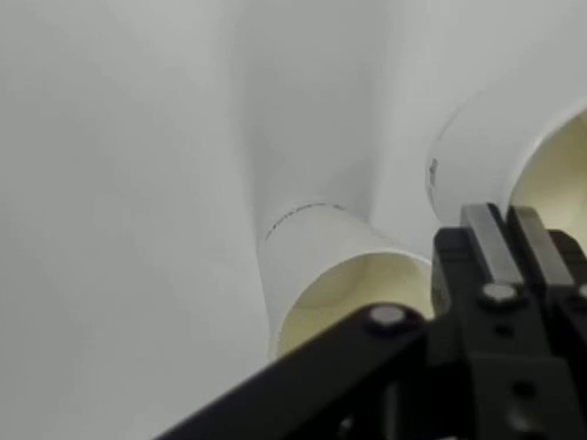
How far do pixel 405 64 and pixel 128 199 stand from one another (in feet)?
0.443

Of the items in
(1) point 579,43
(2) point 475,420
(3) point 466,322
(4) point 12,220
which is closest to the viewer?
(2) point 475,420

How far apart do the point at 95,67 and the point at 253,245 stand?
105mm

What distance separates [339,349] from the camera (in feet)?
0.374

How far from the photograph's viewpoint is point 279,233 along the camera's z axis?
363 mm

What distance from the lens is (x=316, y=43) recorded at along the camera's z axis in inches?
14.25

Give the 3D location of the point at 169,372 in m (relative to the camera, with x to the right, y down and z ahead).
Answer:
(-0.056, 0.070, 0.399)

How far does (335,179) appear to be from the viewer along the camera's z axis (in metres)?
0.386

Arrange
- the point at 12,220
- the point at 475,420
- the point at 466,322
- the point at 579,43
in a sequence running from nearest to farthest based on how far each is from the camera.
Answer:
the point at 475,420 < the point at 466,322 < the point at 12,220 < the point at 579,43

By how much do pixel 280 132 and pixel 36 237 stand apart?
0.364 feet

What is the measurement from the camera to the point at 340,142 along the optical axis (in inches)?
14.98

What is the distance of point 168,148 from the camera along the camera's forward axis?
0.362 m

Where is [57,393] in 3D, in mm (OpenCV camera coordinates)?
(-104, 76, 388)

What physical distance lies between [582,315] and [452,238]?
0.045 metres

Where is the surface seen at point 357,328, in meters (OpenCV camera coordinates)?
(0.009, 0.015, 0.119)

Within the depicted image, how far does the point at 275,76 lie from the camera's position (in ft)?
1.190

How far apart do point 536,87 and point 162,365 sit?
219 mm

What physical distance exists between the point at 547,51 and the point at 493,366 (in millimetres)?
316

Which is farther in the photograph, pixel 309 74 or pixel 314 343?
pixel 309 74

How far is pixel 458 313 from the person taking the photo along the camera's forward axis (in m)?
0.127

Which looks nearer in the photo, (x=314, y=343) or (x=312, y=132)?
(x=314, y=343)

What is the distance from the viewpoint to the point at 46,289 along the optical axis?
0.371 meters

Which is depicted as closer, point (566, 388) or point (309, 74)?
point (566, 388)
